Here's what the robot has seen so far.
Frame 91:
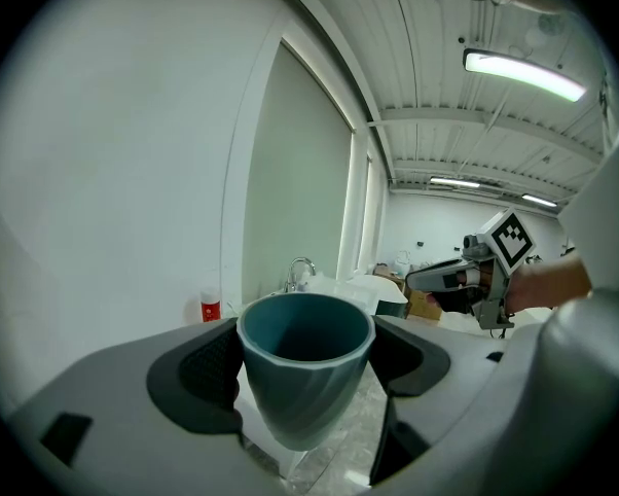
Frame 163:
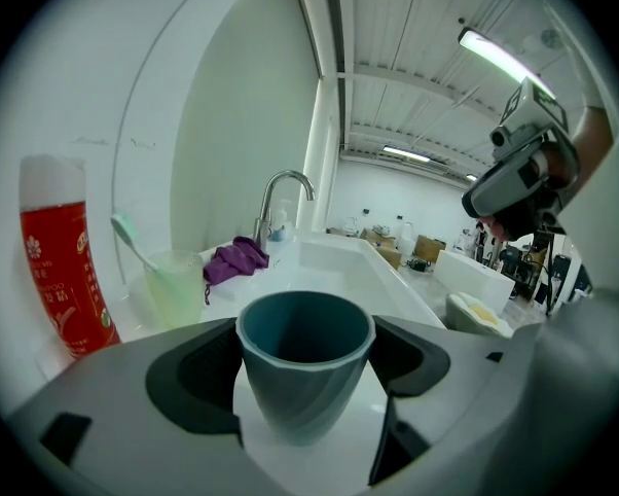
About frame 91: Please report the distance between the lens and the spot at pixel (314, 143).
1.105m.

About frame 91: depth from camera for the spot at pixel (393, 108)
1.495m.

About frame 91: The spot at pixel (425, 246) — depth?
3.659m.

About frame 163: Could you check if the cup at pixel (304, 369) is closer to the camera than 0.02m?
No.

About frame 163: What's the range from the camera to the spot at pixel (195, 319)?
0.182m.

